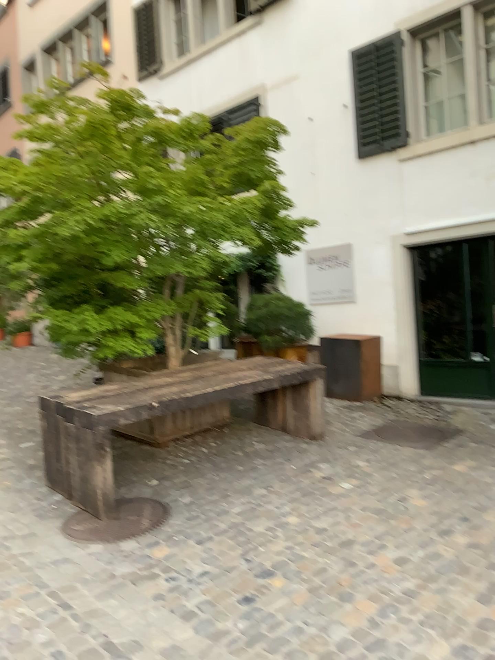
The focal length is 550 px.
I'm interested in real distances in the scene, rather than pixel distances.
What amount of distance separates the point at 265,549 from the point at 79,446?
1.54 meters

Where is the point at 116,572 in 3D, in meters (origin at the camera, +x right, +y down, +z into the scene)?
(-0.73, 1.35, 3.05)

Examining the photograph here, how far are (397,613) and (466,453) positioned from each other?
255cm

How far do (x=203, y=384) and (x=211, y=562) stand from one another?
1740mm

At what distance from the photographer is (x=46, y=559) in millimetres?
3217

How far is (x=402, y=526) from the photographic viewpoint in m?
3.46

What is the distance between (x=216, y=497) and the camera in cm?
402

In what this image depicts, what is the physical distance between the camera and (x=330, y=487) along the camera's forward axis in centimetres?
414

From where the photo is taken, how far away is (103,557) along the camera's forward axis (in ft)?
10.6

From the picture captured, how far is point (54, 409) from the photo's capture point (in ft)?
13.7

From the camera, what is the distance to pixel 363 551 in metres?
3.15

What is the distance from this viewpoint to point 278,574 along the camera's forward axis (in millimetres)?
2949

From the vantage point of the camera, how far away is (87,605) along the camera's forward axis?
8.94ft

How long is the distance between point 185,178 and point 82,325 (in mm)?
1482

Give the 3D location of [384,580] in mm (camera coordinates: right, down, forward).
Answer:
(703, 1306, 2852)

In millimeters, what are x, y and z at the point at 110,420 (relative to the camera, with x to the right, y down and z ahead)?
(-968, 648, 3871)

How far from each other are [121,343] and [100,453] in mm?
1230
